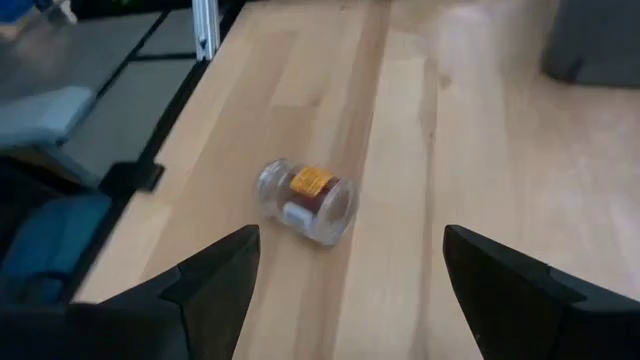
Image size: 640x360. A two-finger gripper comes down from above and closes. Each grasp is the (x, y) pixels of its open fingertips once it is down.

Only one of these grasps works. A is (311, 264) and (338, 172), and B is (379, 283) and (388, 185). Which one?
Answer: A

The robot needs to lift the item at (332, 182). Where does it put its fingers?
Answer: [[299, 273], [313, 155]]

